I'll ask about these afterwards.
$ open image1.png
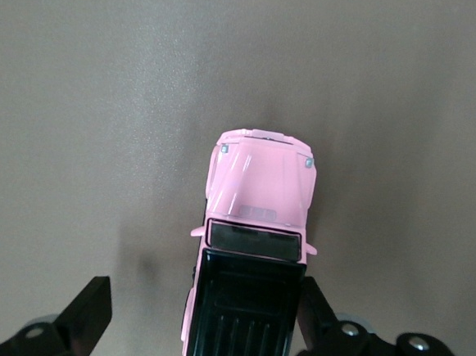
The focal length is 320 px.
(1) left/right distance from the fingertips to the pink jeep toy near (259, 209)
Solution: The side offset from the fingertips to the pink jeep toy near (259, 209) works out to 2.6 centimetres right.
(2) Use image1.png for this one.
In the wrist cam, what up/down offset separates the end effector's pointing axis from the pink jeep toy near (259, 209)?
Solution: To bring the jaws onto the pink jeep toy near (259, 209) vertically in the wrist view, the gripper should travel 4.3 centimetres up.
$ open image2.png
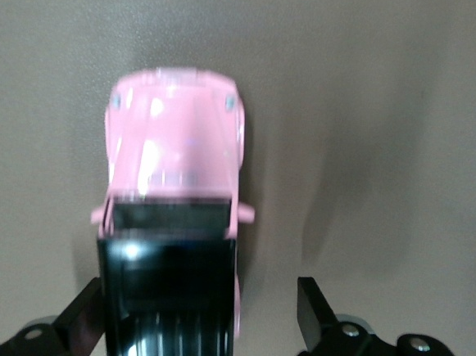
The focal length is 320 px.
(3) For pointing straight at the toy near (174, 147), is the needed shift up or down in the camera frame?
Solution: For the fingers to point right at the toy near (174, 147), the wrist-cam view says move up.
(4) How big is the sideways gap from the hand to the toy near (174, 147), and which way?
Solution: The side offset from the fingertips to the toy near (174, 147) works out to 0.9 centimetres left.
